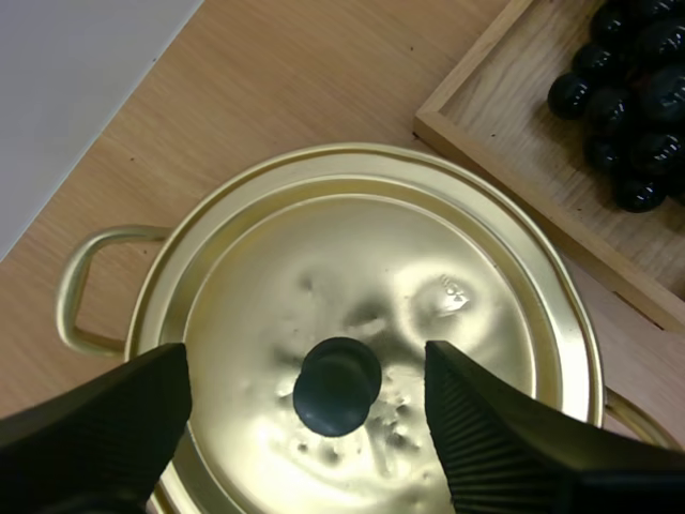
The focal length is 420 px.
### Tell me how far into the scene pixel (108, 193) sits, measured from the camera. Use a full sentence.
The camera is separated from pixel (108, 193) by 24.6 cm.

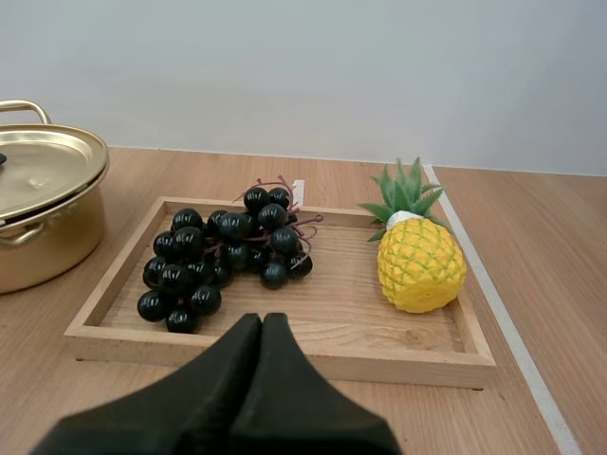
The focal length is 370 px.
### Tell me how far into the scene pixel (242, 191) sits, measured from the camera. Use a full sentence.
The camera is separated from pixel (242, 191) by 40.7 cm.

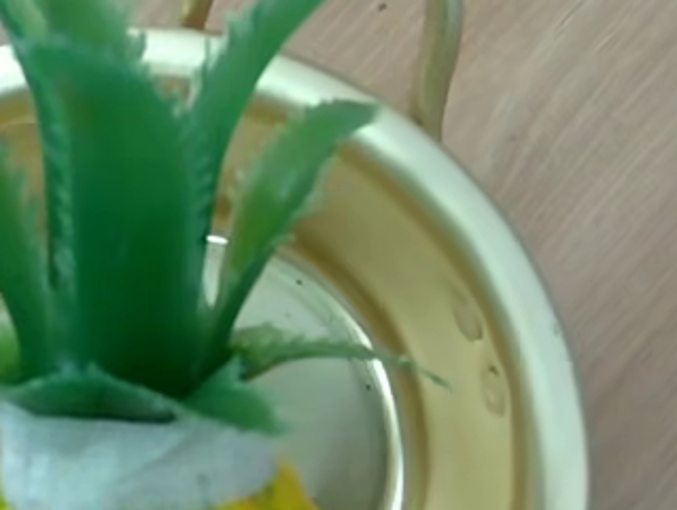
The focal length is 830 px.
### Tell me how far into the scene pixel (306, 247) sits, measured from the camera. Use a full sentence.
The camera is separated from pixel (306, 247) by 21.3 cm.

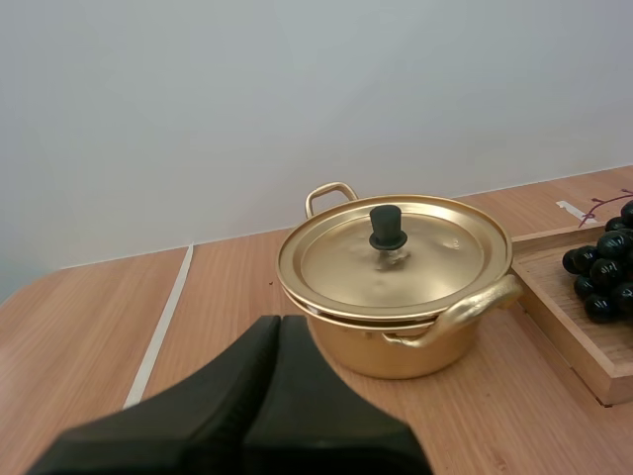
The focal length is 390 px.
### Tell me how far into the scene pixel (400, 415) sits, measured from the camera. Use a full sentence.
The camera is separated from pixel (400, 415) by 24.6 cm.

